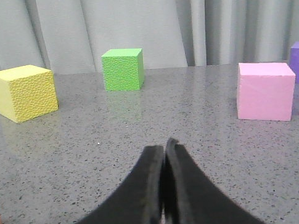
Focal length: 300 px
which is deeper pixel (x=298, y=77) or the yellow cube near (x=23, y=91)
Pixel (x=298, y=77)
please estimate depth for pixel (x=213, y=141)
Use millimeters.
333 millimeters
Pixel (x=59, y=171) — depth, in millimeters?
300 millimeters
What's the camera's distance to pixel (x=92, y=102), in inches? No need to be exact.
18 inches
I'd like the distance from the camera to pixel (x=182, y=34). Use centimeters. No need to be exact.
63 centimeters
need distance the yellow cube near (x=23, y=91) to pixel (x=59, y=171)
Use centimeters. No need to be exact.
16 centimeters
